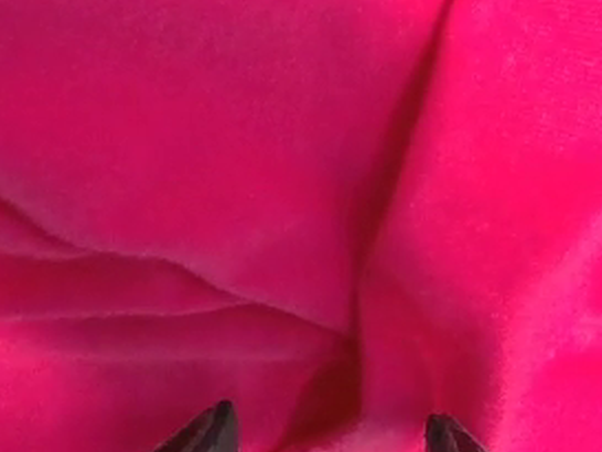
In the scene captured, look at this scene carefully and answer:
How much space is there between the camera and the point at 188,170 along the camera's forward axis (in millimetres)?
106

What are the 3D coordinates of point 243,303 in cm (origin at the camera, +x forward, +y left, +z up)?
(12.9, 0.8, -1.2)

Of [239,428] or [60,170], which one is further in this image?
[239,428]

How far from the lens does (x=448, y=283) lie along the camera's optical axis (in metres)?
0.12

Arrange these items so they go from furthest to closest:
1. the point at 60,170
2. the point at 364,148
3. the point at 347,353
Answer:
the point at 347,353
the point at 364,148
the point at 60,170

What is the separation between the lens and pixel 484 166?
117 millimetres

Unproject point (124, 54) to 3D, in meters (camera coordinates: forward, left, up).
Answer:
(0.095, 0.018, 0.018)

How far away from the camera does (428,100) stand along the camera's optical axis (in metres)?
0.11

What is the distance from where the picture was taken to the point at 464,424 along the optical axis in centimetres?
14.1

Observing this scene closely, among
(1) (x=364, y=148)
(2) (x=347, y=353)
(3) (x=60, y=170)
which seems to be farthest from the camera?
(2) (x=347, y=353)

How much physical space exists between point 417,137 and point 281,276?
0.03 m

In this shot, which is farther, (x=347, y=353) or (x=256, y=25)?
(x=347, y=353)

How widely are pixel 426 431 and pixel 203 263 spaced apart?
54 mm

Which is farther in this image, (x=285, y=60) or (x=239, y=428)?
(x=239, y=428)

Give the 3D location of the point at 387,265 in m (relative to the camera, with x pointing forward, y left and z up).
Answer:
(0.127, -0.013, -0.006)

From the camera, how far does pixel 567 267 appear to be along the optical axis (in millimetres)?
124

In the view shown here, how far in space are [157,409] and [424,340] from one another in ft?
0.15

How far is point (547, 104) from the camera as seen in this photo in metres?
0.11

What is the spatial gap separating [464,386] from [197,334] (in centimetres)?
4.3

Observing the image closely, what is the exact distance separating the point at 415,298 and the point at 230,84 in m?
0.04

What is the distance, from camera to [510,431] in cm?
14.2

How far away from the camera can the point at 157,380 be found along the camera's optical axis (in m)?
0.14
